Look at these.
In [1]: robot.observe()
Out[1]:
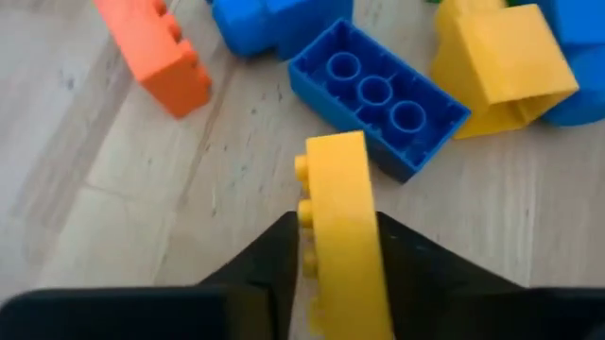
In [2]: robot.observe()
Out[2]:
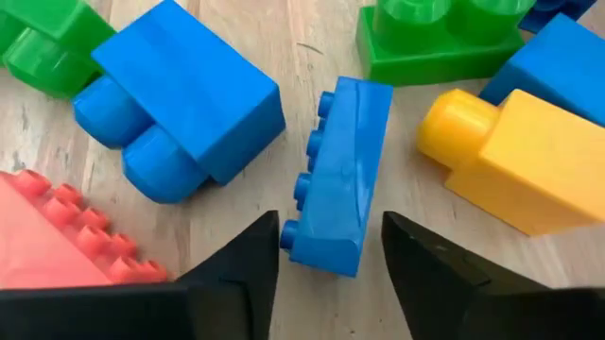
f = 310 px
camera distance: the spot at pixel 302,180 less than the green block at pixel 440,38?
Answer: yes
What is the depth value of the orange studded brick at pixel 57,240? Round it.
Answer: around 9 cm
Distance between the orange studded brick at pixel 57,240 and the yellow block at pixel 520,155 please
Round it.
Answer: around 14 cm
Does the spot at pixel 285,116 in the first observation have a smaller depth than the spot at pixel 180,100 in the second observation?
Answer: no
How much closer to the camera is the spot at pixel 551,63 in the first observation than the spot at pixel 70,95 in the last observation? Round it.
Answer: 3 cm
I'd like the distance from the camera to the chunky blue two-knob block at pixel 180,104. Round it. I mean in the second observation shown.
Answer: around 10 cm
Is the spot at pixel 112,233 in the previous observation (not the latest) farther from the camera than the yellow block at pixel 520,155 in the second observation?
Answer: yes
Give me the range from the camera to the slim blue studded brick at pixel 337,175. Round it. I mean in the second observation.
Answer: around 9 cm
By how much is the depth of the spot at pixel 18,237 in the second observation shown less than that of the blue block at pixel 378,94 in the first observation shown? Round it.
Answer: 3 cm
